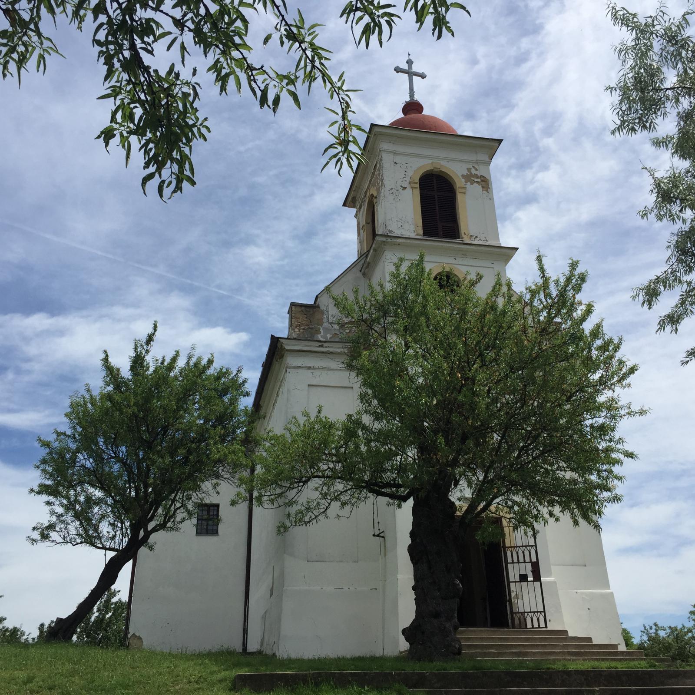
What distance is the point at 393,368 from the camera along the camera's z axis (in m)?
12.4

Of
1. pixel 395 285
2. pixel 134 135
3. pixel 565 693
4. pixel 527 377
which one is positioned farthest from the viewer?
pixel 395 285

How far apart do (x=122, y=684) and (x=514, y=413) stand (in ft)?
23.2

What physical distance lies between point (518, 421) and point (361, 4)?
26.2ft

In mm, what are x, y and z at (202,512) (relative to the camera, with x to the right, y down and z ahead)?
(-5275, 5984, 25609)

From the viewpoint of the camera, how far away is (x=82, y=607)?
17.5 m

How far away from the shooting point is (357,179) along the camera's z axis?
23.5 metres

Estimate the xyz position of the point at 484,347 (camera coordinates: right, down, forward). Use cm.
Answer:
(236, 0, 1219)

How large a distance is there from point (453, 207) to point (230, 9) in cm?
1606

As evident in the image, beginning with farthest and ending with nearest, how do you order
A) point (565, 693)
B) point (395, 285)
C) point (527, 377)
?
1. point (395, 285)
2. point (527, 377)
3. point (565, 693)

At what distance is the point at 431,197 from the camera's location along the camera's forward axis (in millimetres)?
20688

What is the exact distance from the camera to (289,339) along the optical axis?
18.0m

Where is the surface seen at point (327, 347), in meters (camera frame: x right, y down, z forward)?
(-0.51, 0.01, 18.16)

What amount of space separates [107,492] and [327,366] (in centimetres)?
665

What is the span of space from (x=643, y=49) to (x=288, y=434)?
38.4 ft

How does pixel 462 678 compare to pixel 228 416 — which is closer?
pixel 462 678

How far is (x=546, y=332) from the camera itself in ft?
40.9

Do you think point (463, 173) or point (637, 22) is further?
point (463, 173)

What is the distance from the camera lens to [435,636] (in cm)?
1187

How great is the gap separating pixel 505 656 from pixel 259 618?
343 inches

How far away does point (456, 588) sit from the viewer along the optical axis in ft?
40.2

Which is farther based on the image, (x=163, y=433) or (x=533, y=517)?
(x=163, y=433)

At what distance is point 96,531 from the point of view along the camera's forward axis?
18438mm
